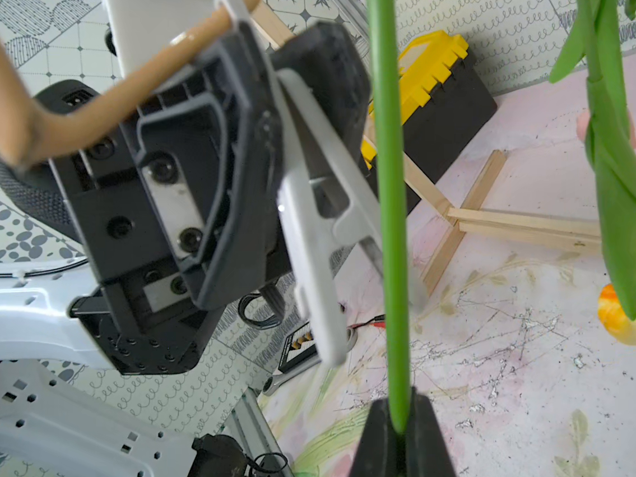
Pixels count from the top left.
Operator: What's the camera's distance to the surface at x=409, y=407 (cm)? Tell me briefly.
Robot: It's 8.7 cm away.
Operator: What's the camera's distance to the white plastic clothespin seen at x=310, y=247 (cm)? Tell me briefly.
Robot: It's 8.0 cm away.
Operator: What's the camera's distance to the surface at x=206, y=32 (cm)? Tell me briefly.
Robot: It's 8.0 cm away.
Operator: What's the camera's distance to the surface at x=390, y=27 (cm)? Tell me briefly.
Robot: It's 5.8 cm away.
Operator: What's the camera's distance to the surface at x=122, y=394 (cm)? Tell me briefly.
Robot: It's 74.3 cm away.
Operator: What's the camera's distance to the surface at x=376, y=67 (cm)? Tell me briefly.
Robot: It's 6.1 cm away.
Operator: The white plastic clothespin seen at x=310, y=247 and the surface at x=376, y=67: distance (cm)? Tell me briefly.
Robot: Just about 3.6 cm.
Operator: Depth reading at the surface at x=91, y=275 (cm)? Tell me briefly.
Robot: That's 28.0 cm.
